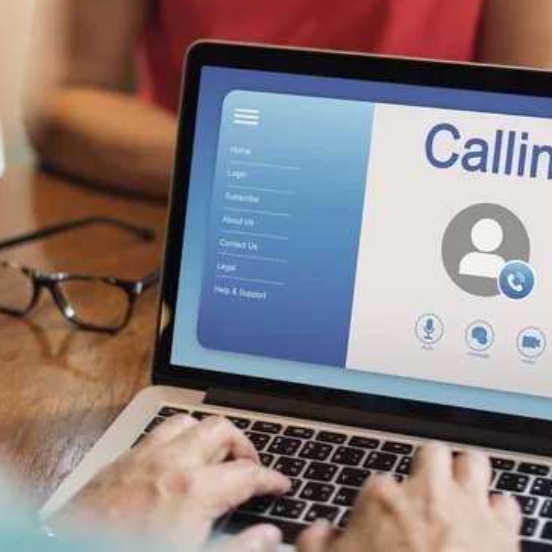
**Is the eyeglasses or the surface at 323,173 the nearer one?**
the surface at 323,173

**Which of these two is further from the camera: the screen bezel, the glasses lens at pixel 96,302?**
the glasses lens

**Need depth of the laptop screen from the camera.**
roughly 39.7 inches

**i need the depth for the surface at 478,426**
roughly 39.0 inches

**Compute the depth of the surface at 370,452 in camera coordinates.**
roughly 38.6 inches

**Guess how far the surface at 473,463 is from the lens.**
roughly 36.0 inches

